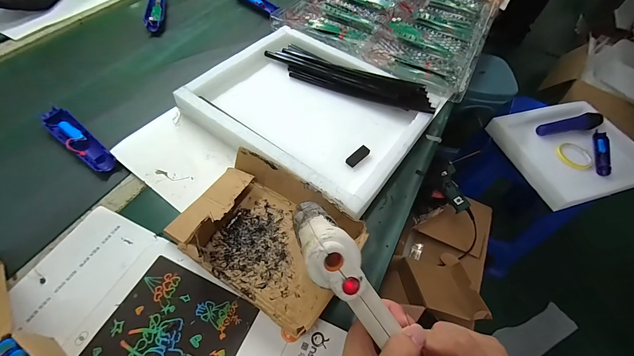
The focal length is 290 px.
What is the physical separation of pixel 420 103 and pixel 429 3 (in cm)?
39.9

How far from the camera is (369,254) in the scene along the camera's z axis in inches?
15.11

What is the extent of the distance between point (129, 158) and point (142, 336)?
0.812 ft

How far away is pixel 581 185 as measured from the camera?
692mm

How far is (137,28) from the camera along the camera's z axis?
62.0 centimetres

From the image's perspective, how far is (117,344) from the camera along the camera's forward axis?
0.31 m

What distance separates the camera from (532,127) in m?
0.80

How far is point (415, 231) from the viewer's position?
0.87m

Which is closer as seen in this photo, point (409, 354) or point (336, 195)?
point (409, 354)

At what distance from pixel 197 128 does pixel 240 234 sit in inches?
7.82

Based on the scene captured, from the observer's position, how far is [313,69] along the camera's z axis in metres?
0.54

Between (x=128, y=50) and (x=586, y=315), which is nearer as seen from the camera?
(x=128, y=50)

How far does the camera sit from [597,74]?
1.30 meters

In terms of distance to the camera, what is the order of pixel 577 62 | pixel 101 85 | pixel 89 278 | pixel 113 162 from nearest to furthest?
pixel 89 278 → pixel 113 162 → pixel 101 85 → pixel 577 62

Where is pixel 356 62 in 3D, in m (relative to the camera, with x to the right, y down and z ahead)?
(0.073, -0.217, 0.544)

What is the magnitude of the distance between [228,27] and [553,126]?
2.890ft

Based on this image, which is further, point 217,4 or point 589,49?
point 589,49

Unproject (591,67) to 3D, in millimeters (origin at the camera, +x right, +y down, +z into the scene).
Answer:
(1262, -506, 1336)

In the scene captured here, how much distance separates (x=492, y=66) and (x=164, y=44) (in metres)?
1.12

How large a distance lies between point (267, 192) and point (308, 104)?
0.19 metres

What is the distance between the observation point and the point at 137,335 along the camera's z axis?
12.32 inches

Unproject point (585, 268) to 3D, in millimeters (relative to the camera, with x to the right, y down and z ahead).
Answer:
(992, 334, 1073)

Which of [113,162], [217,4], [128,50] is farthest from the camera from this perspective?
[217,4]
